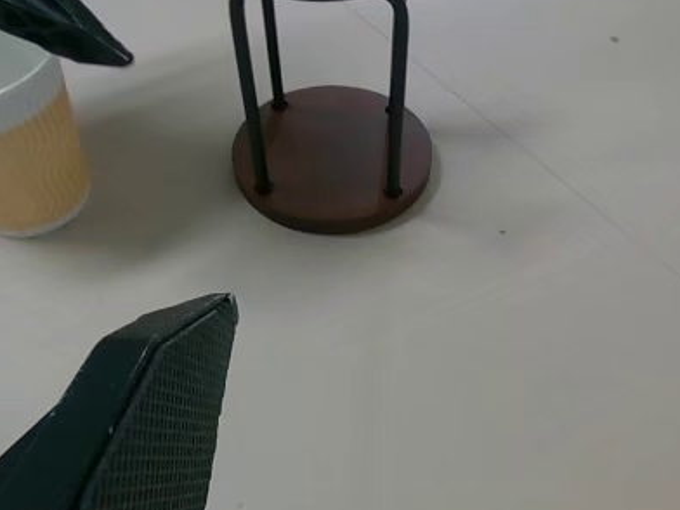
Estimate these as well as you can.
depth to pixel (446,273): 0.317 m
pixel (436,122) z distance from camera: 0.383 m
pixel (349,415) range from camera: 0.275 m
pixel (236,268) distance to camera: 0.322 m
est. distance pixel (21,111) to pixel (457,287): 0.198 m
